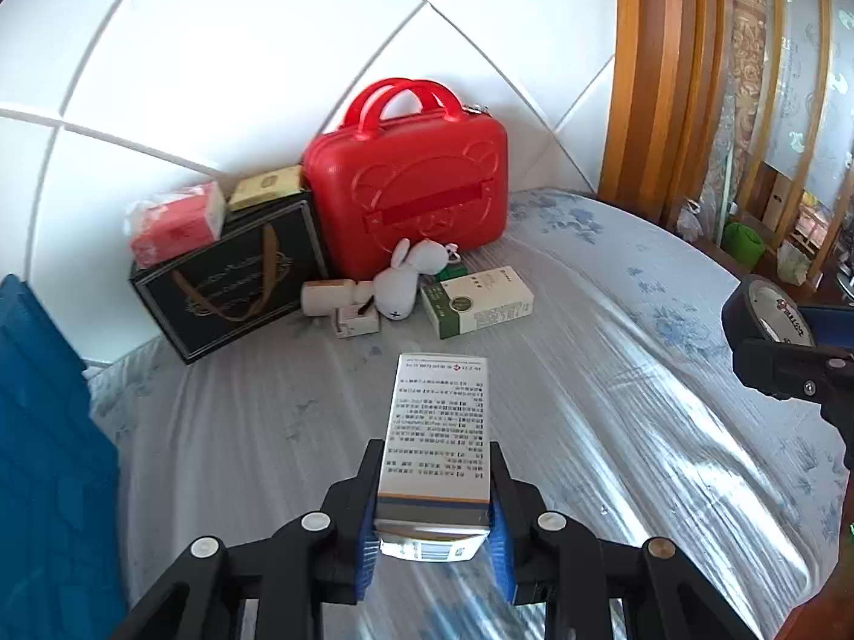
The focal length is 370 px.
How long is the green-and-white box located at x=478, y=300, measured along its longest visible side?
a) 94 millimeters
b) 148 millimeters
b) 148 millimeters
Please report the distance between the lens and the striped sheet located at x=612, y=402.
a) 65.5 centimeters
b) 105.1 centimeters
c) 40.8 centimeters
c) 40.8 centimeters
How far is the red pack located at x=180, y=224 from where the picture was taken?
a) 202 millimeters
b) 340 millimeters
b) 340 millimeters
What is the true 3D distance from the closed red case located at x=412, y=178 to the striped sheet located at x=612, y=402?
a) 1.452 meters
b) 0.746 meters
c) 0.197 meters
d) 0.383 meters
d) 0.383 meters
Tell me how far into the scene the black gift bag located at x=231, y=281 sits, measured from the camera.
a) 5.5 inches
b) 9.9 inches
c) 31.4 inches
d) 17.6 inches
d) 17.6 inches
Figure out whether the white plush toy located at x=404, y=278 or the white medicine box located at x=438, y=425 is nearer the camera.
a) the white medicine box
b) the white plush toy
a) the white medicine box
